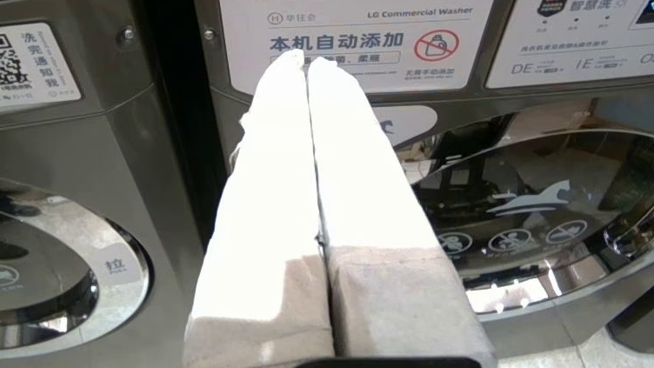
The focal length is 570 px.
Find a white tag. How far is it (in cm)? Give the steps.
Location: (402, 36)
Opposite edges: (226, 44), (480, 39)
Apparent size = √((480 − 226)² + (44 − 39)²) = 254 px
True size ≈ 18.8 cm
Depth = focal length × true size ÷ apparent size = 570 × 18.8 ÷ 254 = 42.2 cm
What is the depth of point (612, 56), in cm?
44.1
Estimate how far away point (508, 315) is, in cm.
86.6
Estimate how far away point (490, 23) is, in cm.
40.6
